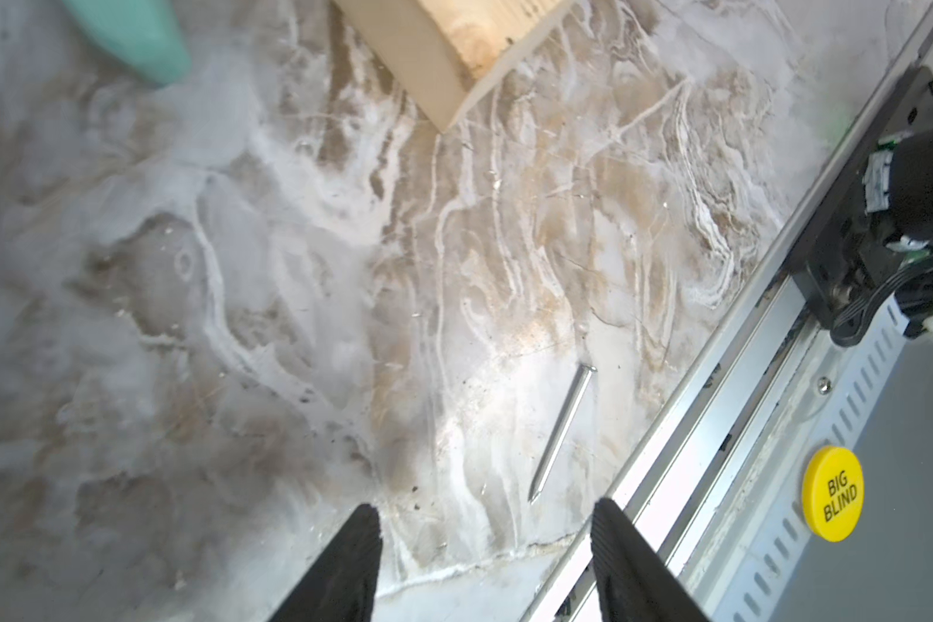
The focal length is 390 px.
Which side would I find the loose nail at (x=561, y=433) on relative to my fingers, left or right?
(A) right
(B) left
A
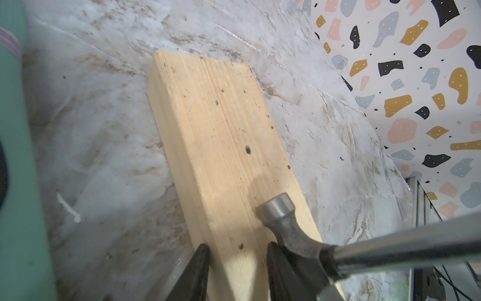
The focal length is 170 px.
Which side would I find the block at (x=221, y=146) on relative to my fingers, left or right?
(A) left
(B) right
A
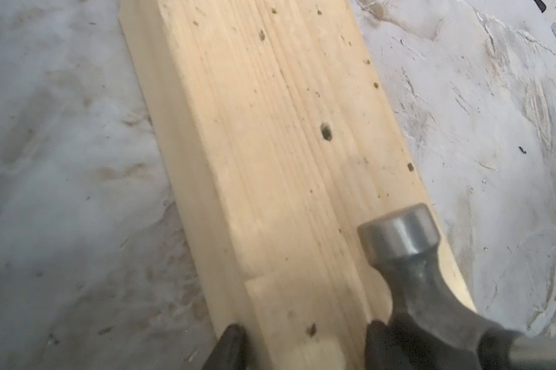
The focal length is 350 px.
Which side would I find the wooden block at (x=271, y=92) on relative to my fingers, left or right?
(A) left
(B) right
A
